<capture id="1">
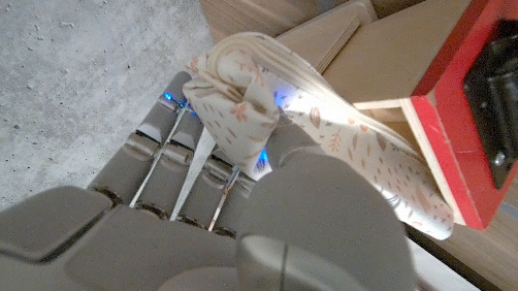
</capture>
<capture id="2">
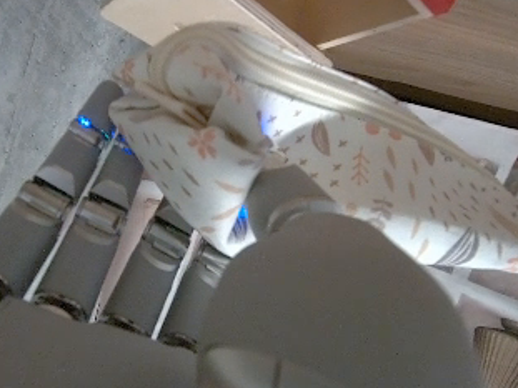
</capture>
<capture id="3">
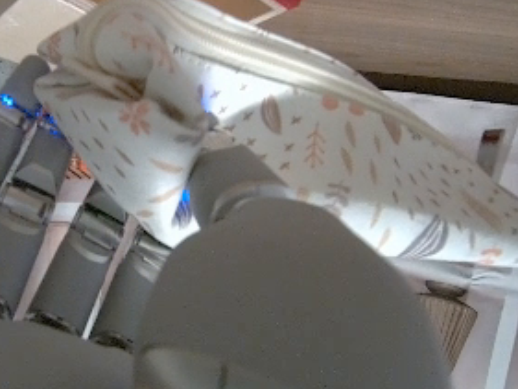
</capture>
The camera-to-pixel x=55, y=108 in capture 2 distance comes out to 0.528 metres.
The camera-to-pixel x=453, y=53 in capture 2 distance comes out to 0.463 metres.
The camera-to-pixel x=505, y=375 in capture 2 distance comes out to 0.522 metres.
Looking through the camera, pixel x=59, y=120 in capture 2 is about 0.542 metres away.
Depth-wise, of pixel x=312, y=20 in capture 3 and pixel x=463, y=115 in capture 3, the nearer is pixel x=312, y=20 in capture 3.
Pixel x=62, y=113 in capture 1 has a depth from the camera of 0.297 metres.
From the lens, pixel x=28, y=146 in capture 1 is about 0.280 metres away.
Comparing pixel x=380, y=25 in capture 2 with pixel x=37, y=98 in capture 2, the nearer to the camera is pixel x=380, y=25 in capture 2.
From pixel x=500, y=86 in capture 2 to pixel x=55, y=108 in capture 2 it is 0.577 metres.
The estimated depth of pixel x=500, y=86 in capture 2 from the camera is 0.499 metres.
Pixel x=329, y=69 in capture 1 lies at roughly 0.202 metres from the camera.
